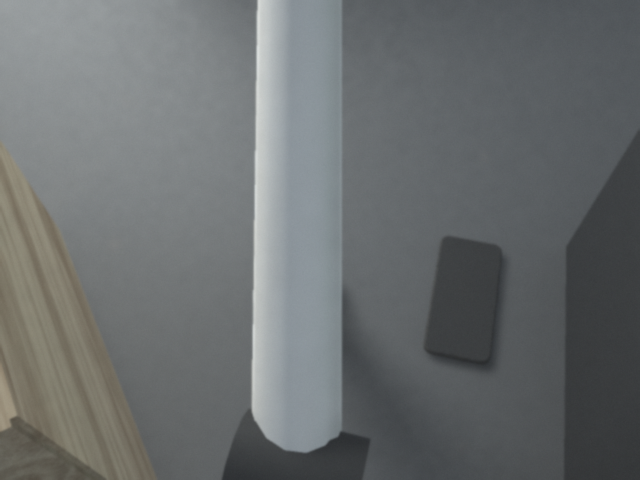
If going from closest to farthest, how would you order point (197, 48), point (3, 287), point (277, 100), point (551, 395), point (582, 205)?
point (277, 100)
point (3, 287)
point (551, 395)
point (582, 205)
point (197, 48)

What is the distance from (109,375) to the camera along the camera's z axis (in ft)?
2.166

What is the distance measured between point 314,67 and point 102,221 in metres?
0.562

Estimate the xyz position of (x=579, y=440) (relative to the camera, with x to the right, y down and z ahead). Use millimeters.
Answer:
(240, 185, 629)

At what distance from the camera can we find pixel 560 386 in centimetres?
70.2

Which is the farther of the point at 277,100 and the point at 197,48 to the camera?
the point at 197,48

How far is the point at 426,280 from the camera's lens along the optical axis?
76.5 centimetres

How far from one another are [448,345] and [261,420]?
1.479ft

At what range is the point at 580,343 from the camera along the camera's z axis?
673mm

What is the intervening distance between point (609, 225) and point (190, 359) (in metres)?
0.440

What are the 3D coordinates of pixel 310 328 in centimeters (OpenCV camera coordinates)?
(-0.4, 3.8, 29.6)

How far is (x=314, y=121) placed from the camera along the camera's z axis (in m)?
0.306

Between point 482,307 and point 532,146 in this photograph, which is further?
point 532,146

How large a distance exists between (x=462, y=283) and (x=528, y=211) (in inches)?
5.29

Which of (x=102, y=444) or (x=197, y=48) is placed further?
(x=197, y=48)

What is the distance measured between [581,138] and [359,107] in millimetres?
285

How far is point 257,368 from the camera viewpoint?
0.992ft

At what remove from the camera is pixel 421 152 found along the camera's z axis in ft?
2.805

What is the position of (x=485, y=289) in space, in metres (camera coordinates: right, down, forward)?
(0.182, 0.055, 0.749)

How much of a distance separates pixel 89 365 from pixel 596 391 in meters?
0.441

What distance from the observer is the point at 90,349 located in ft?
2.019

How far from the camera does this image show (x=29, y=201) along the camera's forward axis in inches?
26.00

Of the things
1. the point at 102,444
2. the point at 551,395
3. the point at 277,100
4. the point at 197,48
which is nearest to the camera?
the point at 277,100
